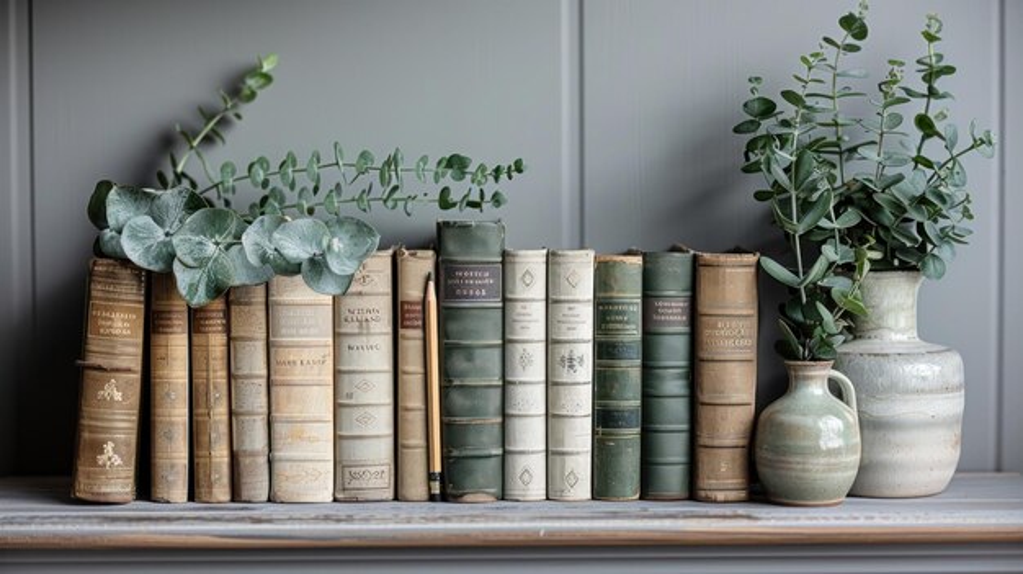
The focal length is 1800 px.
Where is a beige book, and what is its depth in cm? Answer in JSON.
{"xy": [366, 383], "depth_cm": 144.0}
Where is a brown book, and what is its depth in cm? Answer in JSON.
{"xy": [410, 373], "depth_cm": 144.3}
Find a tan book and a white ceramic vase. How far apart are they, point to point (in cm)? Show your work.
Tan book: pixel (726, 372), depth ~ 144.6 cm
White ceramic vase: pixel (902, 394), depth ~ 144.2 cm
Gap across the image ~ 14.2 cm
Depth gap = 144.6 - 144.2 = 0.4 cm
Total distance = sqrt(gap across the image**2 + depth gap**2) = sqrt(14.2**2 + 0.4**2) = 14.2 cm
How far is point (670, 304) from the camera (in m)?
1.46
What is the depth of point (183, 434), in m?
1.43
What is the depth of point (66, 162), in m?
1.55
